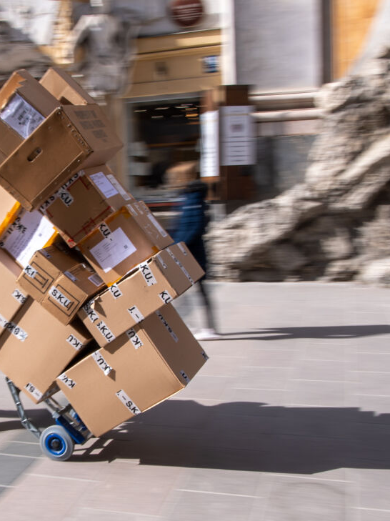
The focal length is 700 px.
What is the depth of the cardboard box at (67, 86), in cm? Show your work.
Edges: (48, 68), (87, 104)
Real size ~ 33.5 cm
Apparent size = sqrt((87 - 48)**2 + (104 - 68)**2) = 53 px
Depth = focal length * real size / apparent size = 700 * 33.5 / 53 = 442.5 cm
